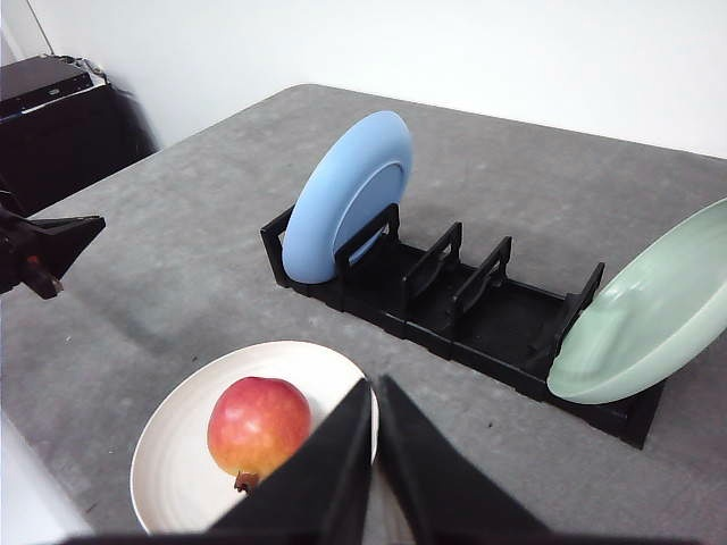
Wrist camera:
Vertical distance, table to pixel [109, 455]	0 cm
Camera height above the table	38 cm
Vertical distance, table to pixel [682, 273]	7 cm
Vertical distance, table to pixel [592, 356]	3 cm
